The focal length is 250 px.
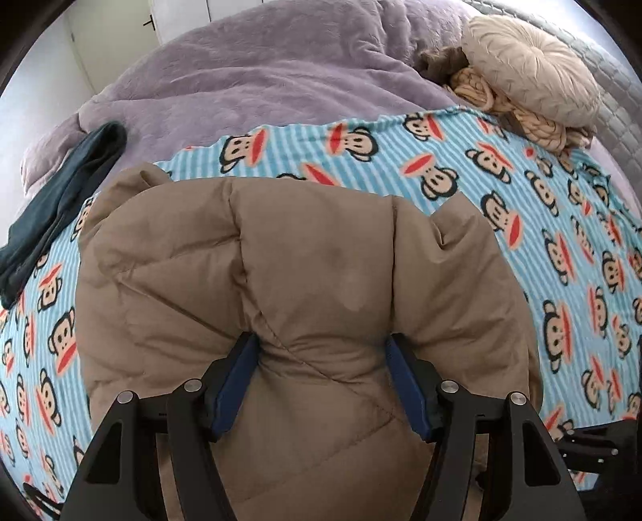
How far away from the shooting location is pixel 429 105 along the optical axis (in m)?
0.322

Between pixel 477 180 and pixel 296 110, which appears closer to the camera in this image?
pixel 477 180

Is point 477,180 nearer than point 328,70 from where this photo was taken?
Yes

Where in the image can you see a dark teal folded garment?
(60, 200)

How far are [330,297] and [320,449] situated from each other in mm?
70

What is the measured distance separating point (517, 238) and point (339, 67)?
1.576 ft

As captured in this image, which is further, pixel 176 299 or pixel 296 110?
pixel 296 110

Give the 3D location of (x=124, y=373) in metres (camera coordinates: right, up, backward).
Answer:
(-0.103, -0.053, -0.091)

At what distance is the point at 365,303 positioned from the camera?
0.105 metres

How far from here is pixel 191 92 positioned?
0.369 m

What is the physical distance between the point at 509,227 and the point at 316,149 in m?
0.253

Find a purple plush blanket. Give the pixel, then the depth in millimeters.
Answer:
(261, 80), 376 millimeters

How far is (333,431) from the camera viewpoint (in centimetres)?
9.5

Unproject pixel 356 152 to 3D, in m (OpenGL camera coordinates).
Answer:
(0.043, 0.147, -0.274)

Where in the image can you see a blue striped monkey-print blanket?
(542, 225)

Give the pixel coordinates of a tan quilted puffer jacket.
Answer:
(281,281)

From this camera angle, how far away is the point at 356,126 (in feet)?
0.980

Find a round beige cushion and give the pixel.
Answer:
[530,68]

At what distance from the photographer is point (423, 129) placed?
12.08 inches

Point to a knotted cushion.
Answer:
[540, 130]

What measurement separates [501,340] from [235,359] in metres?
0.118

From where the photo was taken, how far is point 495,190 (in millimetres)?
249

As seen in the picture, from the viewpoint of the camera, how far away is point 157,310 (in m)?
0.104
